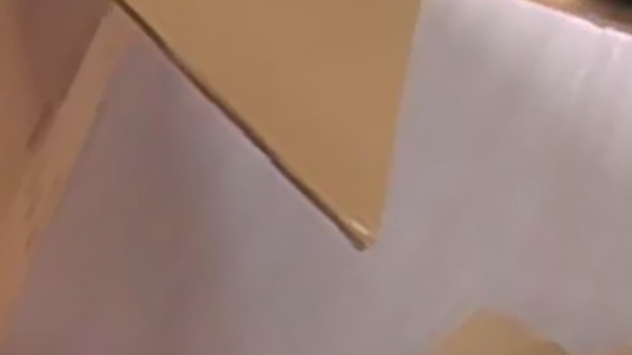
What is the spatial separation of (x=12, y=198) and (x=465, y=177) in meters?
0.246

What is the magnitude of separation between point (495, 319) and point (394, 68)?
13.2cm

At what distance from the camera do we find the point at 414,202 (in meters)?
0.646

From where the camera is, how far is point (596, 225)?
646 mm

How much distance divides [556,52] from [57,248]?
0.315 meters

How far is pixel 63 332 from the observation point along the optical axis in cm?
55.8

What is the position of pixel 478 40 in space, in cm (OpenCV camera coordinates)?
(9.0, -7.6, 73.8)

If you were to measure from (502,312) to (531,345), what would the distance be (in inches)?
0.87

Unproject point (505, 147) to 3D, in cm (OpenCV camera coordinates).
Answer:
(9.7, -1.5, 68.3)

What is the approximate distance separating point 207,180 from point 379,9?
0.469 feet

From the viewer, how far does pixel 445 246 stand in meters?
0.626

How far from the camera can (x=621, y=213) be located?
25.72 inches

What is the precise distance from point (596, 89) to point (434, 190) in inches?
5.18

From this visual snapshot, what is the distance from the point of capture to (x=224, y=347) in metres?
0.561

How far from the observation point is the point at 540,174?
2.210ft

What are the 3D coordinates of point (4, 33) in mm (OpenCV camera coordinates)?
(-108, -50, 448)

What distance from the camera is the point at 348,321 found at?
0.578 meters

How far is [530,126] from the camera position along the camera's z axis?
0.699 m
